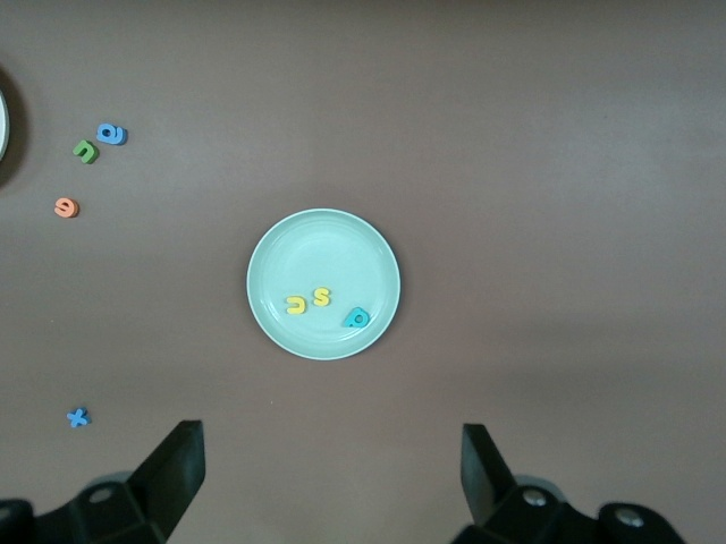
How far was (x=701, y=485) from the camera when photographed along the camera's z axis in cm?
61.7

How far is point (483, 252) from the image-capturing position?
58.4 centimetres

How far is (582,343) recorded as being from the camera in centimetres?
59.7

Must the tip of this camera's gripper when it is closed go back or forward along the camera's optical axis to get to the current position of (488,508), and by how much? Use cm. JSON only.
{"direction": "back", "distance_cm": 4.7}

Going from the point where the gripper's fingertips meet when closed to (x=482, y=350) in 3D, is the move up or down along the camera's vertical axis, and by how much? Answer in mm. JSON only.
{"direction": "down", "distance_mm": 46}

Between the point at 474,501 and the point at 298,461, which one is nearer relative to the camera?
the point at 474,501

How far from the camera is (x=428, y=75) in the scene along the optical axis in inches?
21.94

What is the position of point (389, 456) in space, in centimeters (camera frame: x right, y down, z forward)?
(3.4, 26.0, 62.4)

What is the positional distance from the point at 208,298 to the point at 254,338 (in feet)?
0.275

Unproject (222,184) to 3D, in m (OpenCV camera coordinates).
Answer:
(-0.190, -0.119, 0.581)

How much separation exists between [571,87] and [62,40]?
0.656 m

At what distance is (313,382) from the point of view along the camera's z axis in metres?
0.613

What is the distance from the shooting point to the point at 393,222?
58.2 centimetres

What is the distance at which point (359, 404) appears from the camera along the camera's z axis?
615mm

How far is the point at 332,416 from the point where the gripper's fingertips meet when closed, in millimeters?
478

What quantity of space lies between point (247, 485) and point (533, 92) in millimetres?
670

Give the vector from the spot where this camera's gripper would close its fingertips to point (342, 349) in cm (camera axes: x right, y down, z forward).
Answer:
(-2.1, 4.2, 42.7)

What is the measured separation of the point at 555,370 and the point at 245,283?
0.441 m

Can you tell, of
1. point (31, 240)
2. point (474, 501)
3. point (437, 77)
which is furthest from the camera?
point (31, 240)

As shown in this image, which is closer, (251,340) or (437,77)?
(437,77)

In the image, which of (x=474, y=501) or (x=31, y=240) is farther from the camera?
(x=31, y=240)

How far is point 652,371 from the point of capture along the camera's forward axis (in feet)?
1.965

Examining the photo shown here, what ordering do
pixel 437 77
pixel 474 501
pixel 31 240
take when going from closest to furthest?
pixel 474 501, pixel 437 77, pixel 31 240

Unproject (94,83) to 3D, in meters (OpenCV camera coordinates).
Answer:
(-0.354, -0.249, 0.568)

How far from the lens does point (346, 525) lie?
0.639 m

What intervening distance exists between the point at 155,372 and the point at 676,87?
2.591ft

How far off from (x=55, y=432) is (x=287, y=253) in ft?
1.431
